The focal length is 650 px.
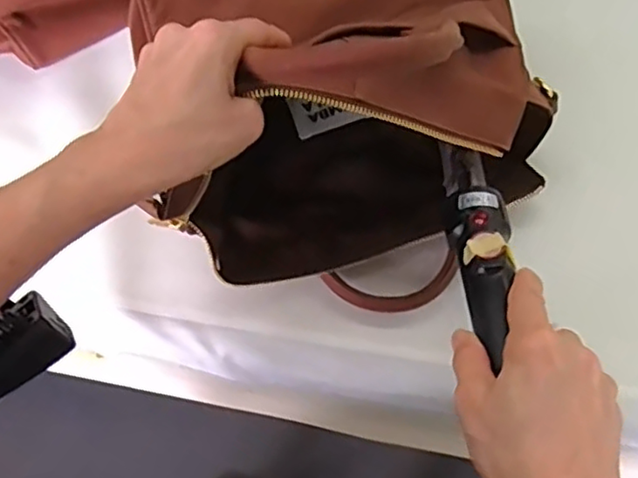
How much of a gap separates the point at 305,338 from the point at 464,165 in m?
0.160

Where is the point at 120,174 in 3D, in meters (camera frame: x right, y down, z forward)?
(-0.086, -0.028, 0.282)

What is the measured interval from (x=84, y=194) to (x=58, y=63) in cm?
32.7

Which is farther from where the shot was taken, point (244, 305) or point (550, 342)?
point (244, 305)

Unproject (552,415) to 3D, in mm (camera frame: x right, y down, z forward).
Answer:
(98, 74, 271)

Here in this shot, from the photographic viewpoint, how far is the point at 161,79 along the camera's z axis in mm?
302

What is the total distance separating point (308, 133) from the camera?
48.7 centimetres

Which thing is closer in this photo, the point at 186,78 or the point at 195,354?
the point at 186,78

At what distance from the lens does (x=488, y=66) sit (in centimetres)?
38.5

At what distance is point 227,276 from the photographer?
16.58 inches

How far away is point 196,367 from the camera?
45.4 centimetres

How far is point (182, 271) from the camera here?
0.463 meters

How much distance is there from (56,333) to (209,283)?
156mm

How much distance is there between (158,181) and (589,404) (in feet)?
0.695

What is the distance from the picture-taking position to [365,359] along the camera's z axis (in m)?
0.452

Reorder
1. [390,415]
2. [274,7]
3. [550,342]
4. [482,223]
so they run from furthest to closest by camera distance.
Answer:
[390,415] > [274,7] > [482,223] > [550,342]

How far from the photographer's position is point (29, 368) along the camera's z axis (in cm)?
31.0

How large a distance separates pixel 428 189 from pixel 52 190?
26.4 centimetres

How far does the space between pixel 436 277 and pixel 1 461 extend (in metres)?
1.206

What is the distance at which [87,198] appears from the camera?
10.93 inches

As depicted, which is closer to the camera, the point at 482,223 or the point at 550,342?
the point at 550,342

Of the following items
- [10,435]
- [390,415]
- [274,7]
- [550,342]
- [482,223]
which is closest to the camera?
[550,342]

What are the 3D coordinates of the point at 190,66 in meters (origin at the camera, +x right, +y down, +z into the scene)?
(-0.060, -0.081, 0.304)
